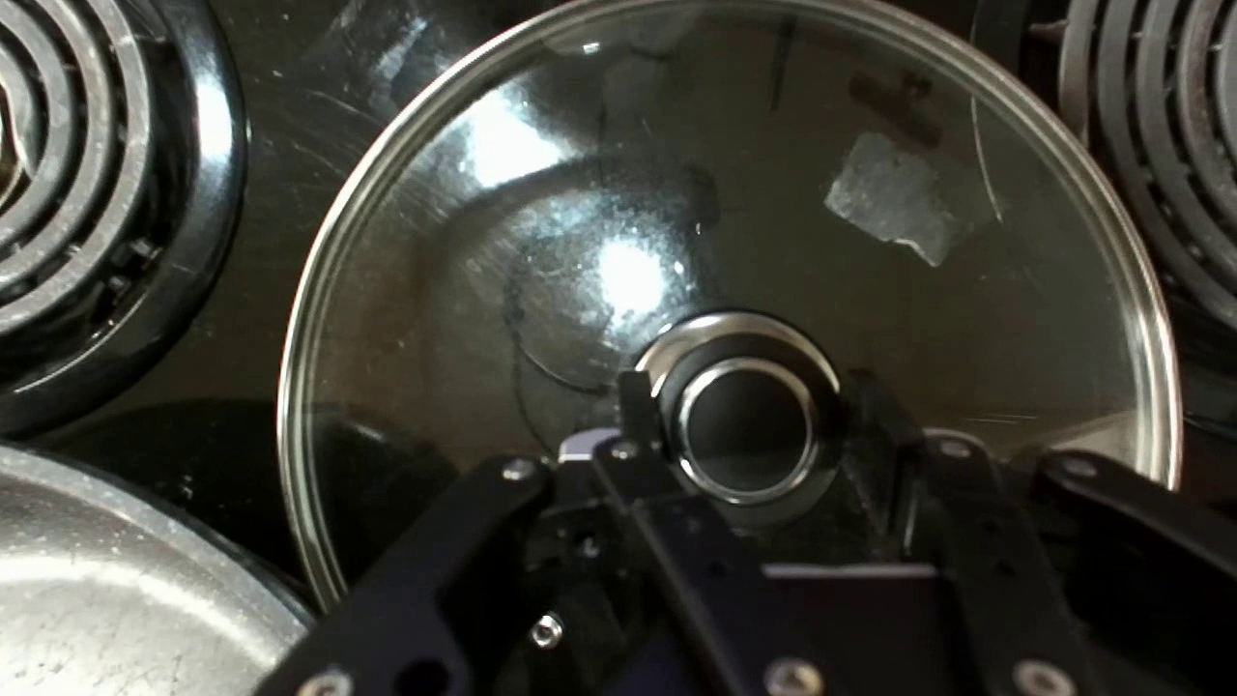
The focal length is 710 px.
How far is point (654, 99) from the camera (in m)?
0.221
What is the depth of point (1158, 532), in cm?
10.3
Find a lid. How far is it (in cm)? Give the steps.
Position in the image: (762, 167)
Endpoints: (291, 326), (1120, 209)
Size in the image = sqrt((1120 - 291)^2 + (326 - 209)^2) = 837 px
Physical size ≈ 24.5 cm
Distance from the camera = focal length * physical size / size in the image = 710 * 24.5 / 837 = 20.8 cm
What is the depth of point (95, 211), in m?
0.215
